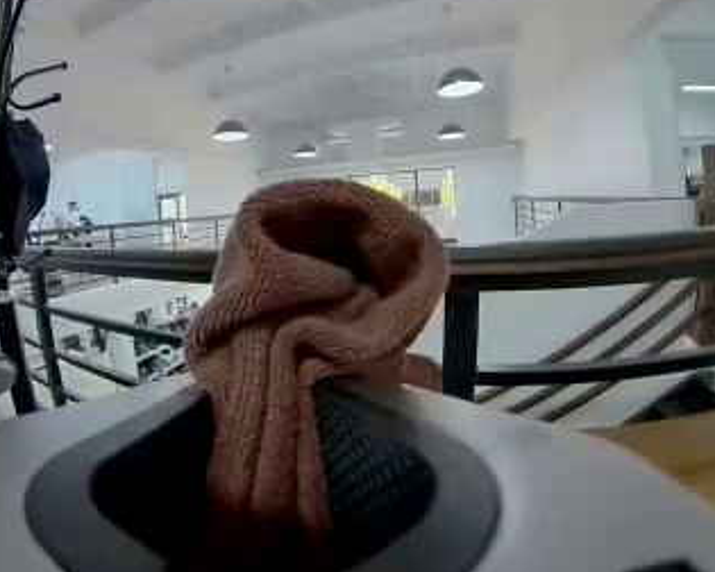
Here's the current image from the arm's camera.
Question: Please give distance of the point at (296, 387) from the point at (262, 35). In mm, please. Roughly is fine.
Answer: 4906 millimeters

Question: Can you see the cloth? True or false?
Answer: true

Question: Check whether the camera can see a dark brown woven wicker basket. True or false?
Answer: false

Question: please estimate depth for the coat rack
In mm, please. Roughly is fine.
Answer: 396 millimeters

